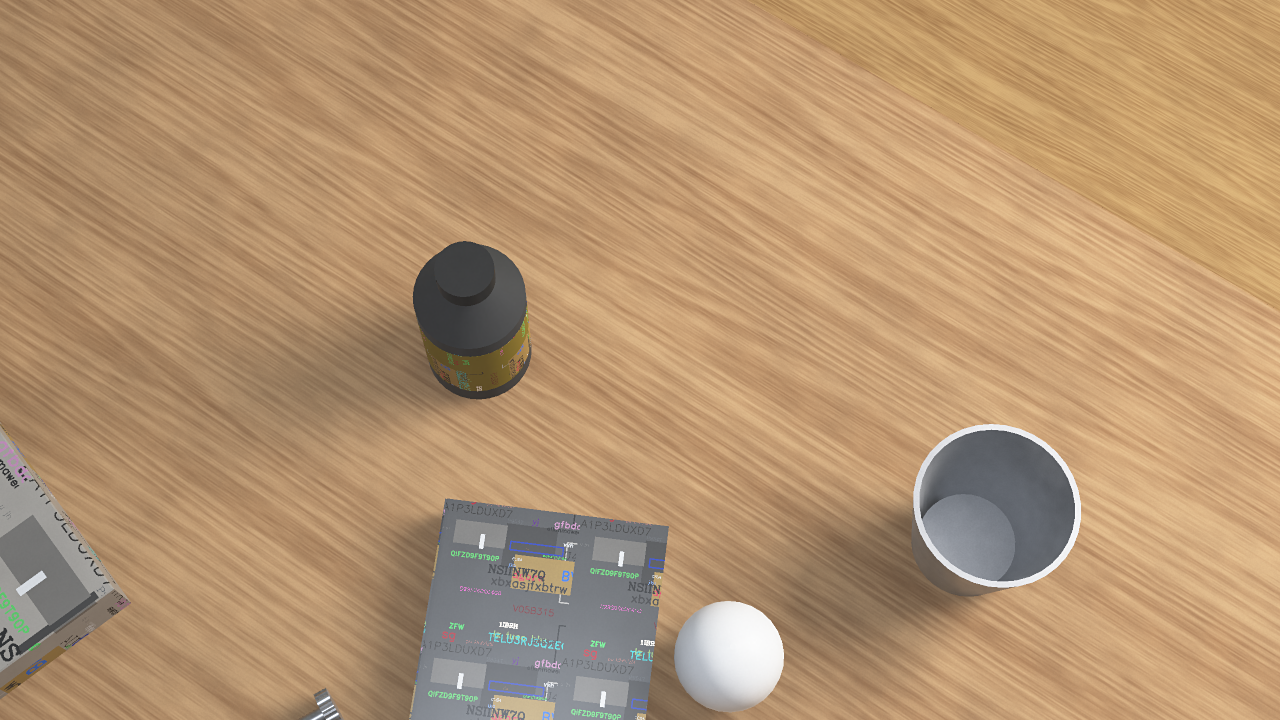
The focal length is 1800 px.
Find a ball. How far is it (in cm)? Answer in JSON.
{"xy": [728, 656], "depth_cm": 90.5}
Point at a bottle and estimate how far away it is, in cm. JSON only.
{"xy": [473, 320], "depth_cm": 91.5}
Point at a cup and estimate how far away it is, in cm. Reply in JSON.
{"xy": [992, 511], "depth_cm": 98.7}
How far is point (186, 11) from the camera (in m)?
1.081
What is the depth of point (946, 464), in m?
0.942
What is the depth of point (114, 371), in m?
1.006
